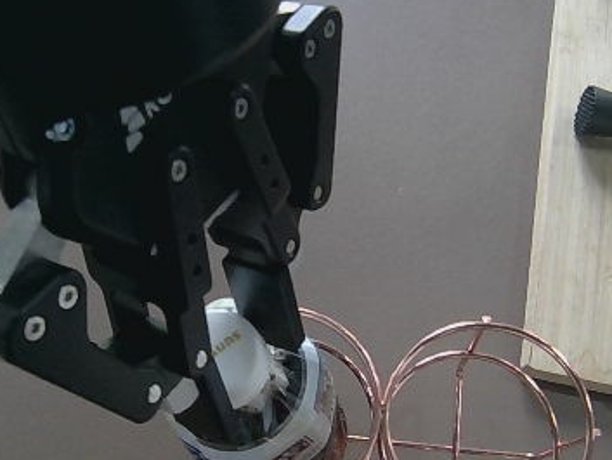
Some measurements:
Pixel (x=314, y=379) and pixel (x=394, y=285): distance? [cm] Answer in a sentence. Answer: The distance is about 21.8 centimeters.
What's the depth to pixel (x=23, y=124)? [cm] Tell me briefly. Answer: 16.4 centimeters from the camera.
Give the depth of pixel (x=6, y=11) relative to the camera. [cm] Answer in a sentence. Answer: Pixel (x=6, y=11) sits about 15.0 centimeters away.
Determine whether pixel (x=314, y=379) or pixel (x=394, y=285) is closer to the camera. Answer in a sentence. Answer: Pixel (x=314, y=379) is the nearer one.
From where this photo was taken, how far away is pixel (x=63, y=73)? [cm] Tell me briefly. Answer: Estimated at 15.8 centimeters.
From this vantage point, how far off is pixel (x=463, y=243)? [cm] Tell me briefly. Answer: Roughly 53.3 centimeters from the viewpoint.
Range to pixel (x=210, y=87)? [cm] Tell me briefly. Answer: 20.0 centimeters or so.
